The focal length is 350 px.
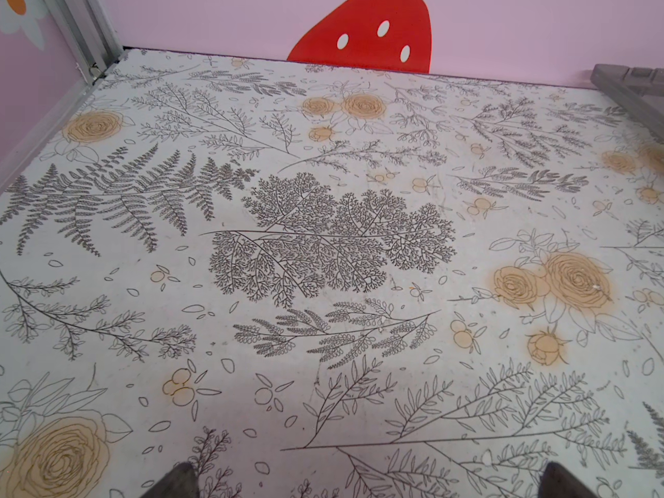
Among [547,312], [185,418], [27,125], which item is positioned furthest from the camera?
[27,125]

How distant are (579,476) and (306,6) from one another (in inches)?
16.62

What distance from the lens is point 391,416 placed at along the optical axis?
0.158m

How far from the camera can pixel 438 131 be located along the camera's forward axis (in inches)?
11.84

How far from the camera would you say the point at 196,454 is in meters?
0.153

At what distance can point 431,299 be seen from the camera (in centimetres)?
19.7

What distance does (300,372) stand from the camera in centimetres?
17.3

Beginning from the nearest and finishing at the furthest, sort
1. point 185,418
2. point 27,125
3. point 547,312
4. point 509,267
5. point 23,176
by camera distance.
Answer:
1. point 185,418
2. point 547,312
3. point 509,267
4. point 23,176
5. point 27,125

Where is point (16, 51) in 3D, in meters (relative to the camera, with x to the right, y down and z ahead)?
(-0.273, -0.160, 0.358)

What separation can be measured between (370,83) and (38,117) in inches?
12.42

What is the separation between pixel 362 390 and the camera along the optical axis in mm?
166

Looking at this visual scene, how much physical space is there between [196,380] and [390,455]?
0.099 meters

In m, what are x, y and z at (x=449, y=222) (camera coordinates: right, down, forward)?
(0.082, -0.016, 0.235)

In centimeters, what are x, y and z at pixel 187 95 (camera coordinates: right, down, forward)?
(-12.4, -12.4, 33.6)

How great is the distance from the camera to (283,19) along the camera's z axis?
388 mm

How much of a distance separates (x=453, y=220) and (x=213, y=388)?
0.575ft

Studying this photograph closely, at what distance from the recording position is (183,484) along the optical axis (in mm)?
86

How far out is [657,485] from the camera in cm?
13.2

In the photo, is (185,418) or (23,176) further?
(23,176)

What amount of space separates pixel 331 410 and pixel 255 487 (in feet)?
0.139

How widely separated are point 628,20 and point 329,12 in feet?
0.989

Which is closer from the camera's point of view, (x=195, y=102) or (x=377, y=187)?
(x=377, y=187)

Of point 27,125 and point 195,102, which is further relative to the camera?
point 27,125
